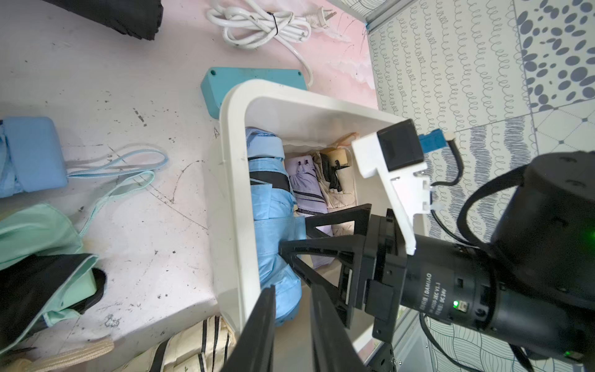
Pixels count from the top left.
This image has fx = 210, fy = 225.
**Question:** how far away is point (194, 311) from the camera in this shot
Tell me briefly.
**Answer:** Judging by eye, point (194, 311) is 23.7 centimetres from the camera.

**Question:** Camera distance of point (130, 222)? Tell me briefly.
**Answer:** Point (130, 222) is at a depth of 20.8 centimetres.

**Question:** Is the separation between point (164, 235) and the camera under 55 centimetres?
**Answer:** yes

**Question:** whether point (301, 231) is farther from the viewer than point (387, 156)
**Answer:** yes

**Question:** Point (409, 332) is how far from the camera? Tell me briefly.
**Answer:** Point (409, 332) appears at a camera distance of 52.9 centimetres.

**Question:** What distance separates point (455, 310) from the camera? Tell me briefly.
**Answer:** Point (455, 310) sits 14.7 centimetres from the camera.

